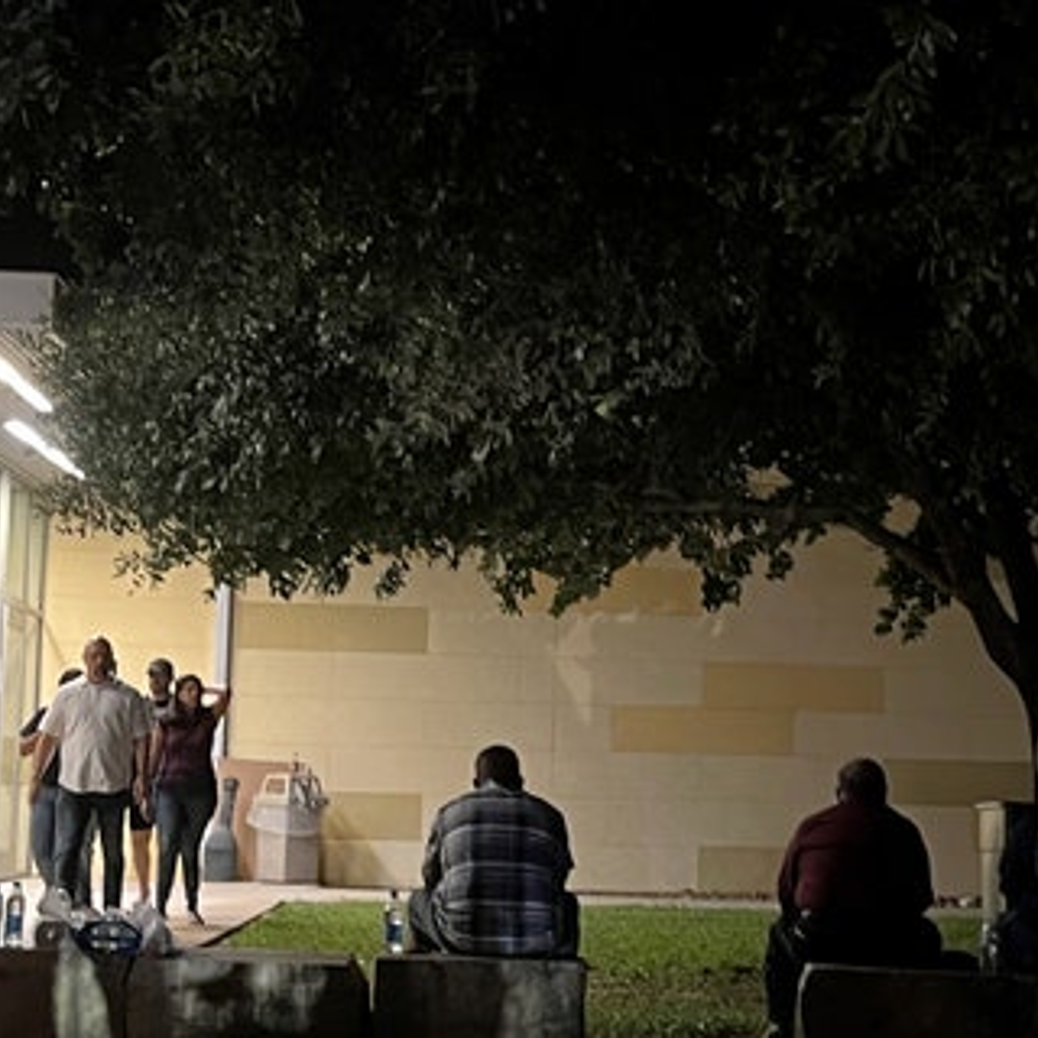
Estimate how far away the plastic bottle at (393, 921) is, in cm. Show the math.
Edge pixels: (395, 889), (395, 953)
True size ≈ 26.9 cm
Size in pixels = 953 - 889 = 64 px
Focal length ≈ 2510 px
Depth = focal length · true size / size in pixels = 2510 · 26.9 / 64 = 1055.0 cm
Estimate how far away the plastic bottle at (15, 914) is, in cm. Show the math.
Edge pixels: (16, 881), (13, 947)
True size ≈ 26.7 cm
Size in pixels = √((16 - 13)² + (947 - 881)²) = 66 px
Depth = focal length · true size / size in pixels = 2510 · 26.7 / 66 = 1015.4 cm
